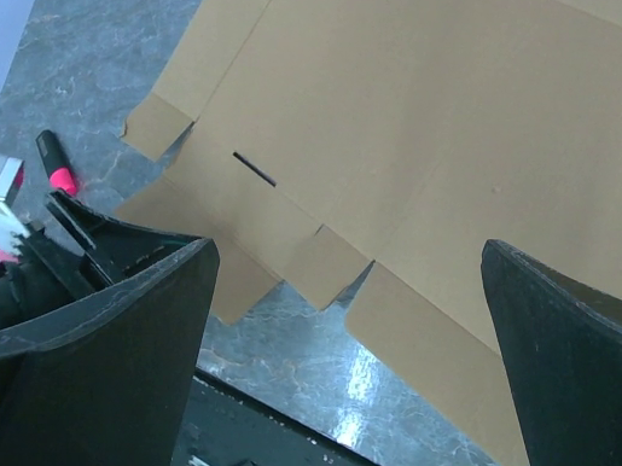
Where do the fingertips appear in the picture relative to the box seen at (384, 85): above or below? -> Below.
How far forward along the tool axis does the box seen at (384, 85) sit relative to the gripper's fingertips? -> 0.256 m forward.
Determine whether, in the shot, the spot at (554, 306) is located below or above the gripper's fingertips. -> Below.
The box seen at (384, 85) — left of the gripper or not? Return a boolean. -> False
